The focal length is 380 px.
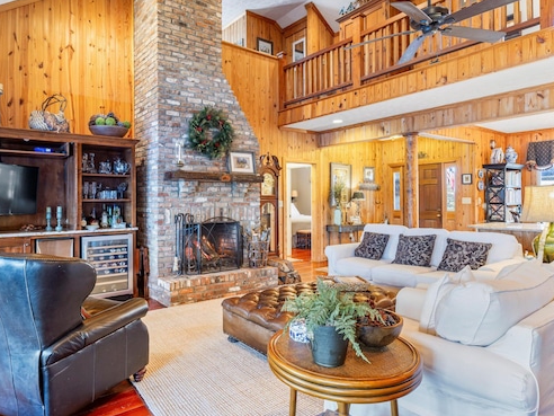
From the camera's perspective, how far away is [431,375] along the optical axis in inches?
67.1

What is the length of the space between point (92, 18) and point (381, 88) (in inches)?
162

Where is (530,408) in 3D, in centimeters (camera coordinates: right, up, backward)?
(95, -76, -152)

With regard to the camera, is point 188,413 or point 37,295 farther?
point 188,413

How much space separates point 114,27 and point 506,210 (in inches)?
326

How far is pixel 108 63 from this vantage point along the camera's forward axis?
521 cm

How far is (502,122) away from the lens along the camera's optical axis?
7.58 meters

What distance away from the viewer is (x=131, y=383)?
2.60 meters

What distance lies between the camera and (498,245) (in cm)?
422

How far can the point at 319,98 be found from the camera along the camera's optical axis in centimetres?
655

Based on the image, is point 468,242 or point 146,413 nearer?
point 146,413

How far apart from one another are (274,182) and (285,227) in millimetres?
956

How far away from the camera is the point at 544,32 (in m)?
3.90

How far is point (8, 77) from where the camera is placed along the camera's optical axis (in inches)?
172

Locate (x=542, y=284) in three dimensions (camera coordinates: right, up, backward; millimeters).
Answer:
(1279, -372, -1951)

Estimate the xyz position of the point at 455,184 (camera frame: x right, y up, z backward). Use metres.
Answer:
(3.87, 0.52, -8.63)

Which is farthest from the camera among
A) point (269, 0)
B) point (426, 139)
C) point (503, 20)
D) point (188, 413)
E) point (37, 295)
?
point (426, 139)

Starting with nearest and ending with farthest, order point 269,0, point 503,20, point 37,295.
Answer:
point 37,295, point 503,20, point 269,0

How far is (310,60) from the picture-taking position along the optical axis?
6639 mm

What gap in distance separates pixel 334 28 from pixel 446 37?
3.64 meters

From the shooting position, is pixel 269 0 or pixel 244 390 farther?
pixel 269 0

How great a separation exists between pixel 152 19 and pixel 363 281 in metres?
4.25

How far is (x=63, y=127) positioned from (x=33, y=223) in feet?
4.15
